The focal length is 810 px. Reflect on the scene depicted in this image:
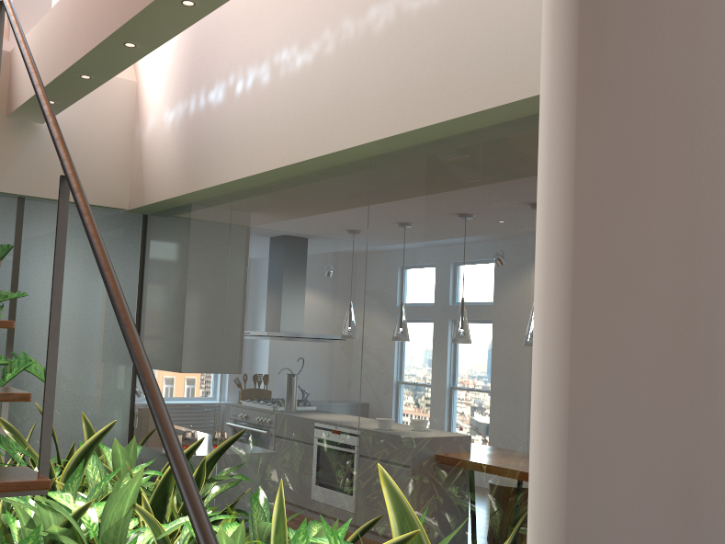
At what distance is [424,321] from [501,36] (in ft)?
3.38

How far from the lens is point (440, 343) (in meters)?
2.91

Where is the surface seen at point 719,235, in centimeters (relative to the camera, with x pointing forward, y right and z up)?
(123, 53, 5)

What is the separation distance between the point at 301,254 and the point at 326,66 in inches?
33.1

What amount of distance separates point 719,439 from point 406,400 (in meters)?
1.88

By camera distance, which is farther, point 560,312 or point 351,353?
point 351,353

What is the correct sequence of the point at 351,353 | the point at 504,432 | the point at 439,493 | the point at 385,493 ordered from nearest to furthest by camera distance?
the point at 385,493
the point at 504,432
the point at 439,493
the point at 351,353

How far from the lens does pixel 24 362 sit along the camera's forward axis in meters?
3.51

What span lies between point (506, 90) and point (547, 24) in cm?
119

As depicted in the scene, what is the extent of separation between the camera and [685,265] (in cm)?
120

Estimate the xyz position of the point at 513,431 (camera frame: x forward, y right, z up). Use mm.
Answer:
(2608, 481, -510)

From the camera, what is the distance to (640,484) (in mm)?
1181

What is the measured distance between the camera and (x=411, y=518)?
2247 mm

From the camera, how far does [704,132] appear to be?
1.23 m

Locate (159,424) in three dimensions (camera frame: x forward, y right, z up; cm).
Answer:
(128, -32, -24)

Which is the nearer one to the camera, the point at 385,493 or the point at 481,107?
the point at 385,493

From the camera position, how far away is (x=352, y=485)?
325cm

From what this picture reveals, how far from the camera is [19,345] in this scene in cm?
475

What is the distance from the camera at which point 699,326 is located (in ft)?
3.95

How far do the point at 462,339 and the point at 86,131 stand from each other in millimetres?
3138

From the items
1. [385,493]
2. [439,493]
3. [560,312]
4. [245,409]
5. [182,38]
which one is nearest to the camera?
[560,312]

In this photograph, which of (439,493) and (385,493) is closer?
(385,493)

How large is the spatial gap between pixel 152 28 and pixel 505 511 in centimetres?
225
